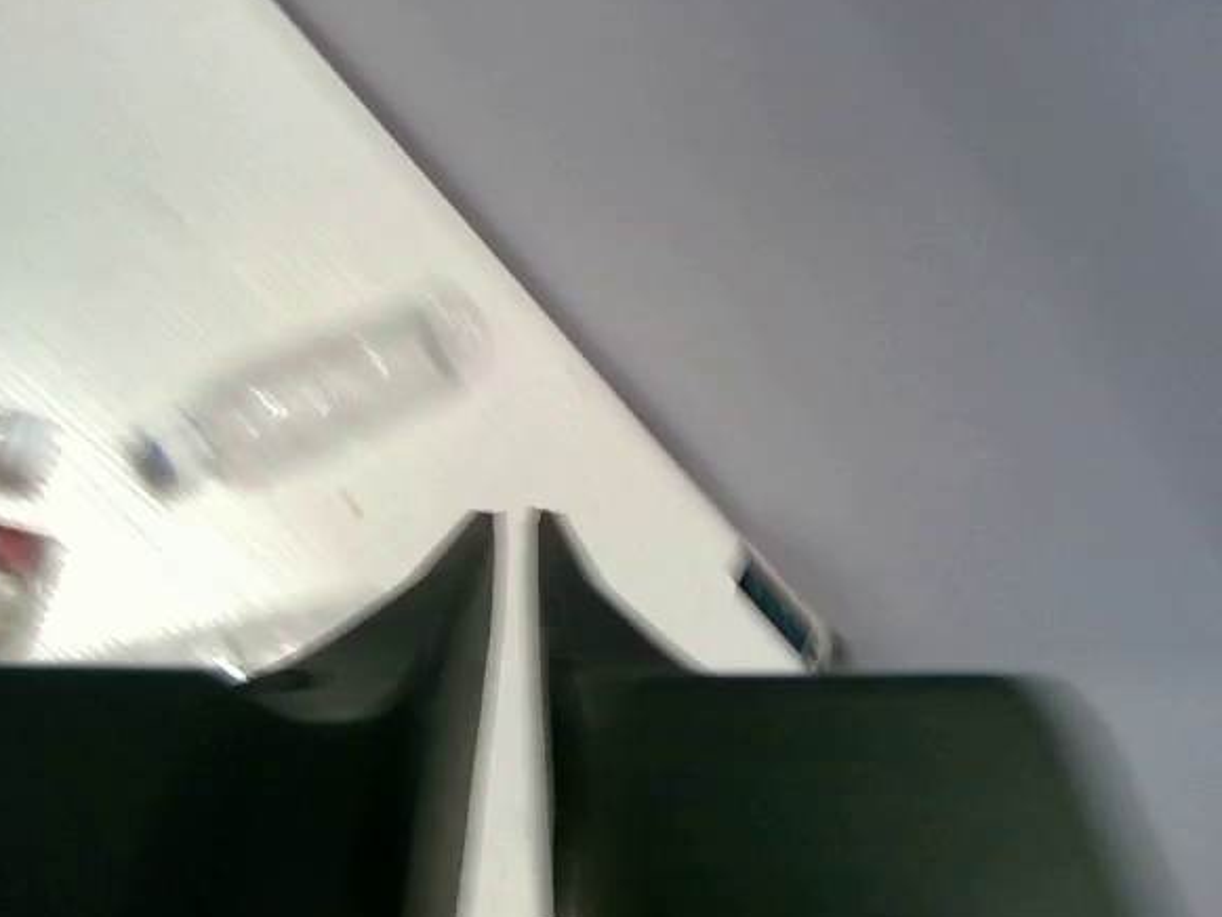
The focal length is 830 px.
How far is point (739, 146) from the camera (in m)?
0.46
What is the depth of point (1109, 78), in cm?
34.6
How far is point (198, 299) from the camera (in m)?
0.48
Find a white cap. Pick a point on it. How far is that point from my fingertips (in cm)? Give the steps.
Where the fingertips would meet: pixel (514, 529), depth ≈ 14.9 cm
White cap: pixel (24, 440), depth ≈ 41.9 cm
Forward = object depth - fingertip depth = 41.9 - 14.9 = 27.0 cm
Right of the fingertips ≈ -26.3 cm
Down from the fingertips ≈ -1.5 cm
Straight-line distance = sqrt(forward^2 + right^2 + down^2) = sqrt(27.0^2 + (-26.3)^2 + (-1.5)^2) = 37.7 cm
